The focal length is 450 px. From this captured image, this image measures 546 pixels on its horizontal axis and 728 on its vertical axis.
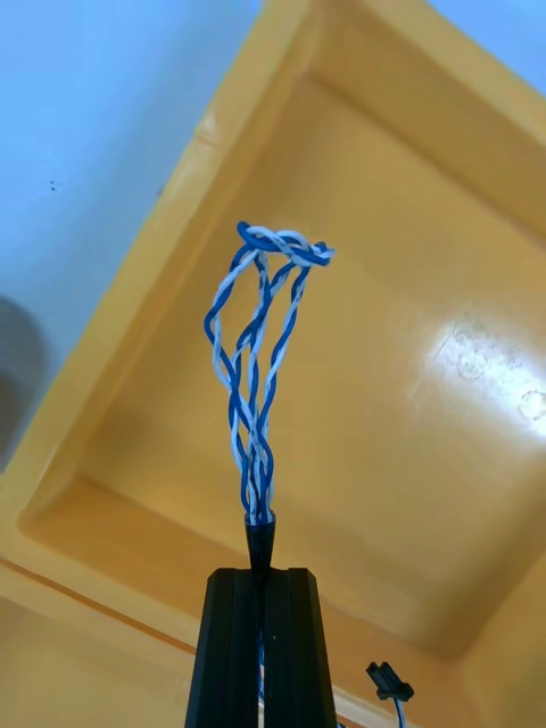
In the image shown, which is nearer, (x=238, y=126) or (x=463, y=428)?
(x=238, y=126)

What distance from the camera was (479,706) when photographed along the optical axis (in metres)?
0.29

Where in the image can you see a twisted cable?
(256, 478)

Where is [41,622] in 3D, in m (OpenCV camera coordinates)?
(-0.146, 0.171, 0.293)

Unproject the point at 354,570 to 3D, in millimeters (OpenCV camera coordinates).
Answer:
(61, 138, 299)

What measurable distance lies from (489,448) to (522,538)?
0.07 metres

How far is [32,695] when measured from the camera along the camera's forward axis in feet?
0.99

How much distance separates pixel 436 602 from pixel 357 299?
0.714ft

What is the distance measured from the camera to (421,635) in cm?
31.3

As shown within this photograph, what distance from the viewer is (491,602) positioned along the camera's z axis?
1.023 ft

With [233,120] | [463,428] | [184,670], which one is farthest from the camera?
[463,428]

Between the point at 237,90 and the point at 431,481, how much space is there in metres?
0.25

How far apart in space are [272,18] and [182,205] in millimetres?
86

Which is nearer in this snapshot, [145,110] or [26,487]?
[26,487]

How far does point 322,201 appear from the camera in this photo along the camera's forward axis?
0.25 metres

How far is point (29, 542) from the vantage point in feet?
0.70

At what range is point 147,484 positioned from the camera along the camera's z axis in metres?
0.28

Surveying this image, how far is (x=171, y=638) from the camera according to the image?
22.9 centimetres
